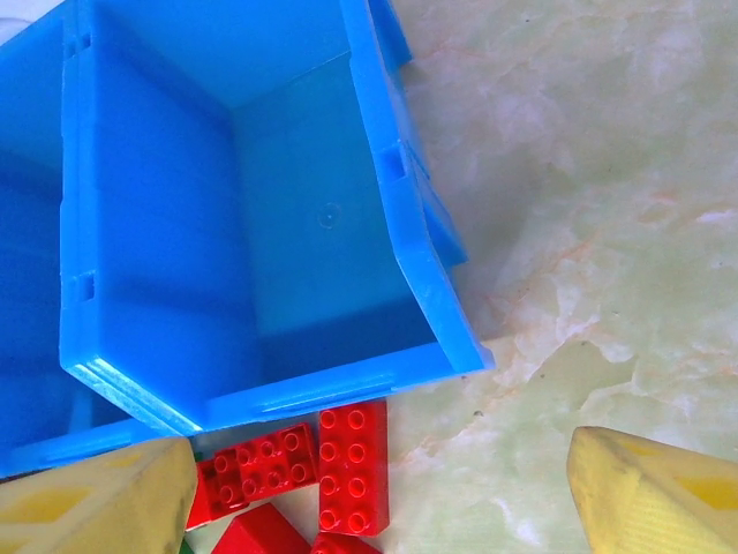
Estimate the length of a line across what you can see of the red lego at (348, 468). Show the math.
Actual size: about 3.5 cm
Edges: (319, 468), (386, 468)
Apparent size = 386 - 319 = 67 px
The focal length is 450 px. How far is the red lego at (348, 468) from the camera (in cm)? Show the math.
Distance = focal length * actual size / apparent size = 450 * 3.5 / 67 = 23.5 cm
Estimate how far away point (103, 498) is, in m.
0.07
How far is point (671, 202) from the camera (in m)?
0.21
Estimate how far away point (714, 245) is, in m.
0.20
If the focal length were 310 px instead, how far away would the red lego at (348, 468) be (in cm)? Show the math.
Distance = focal length * actual size / apparent size = 310 * 3.5 / 67 = 16.2 cm
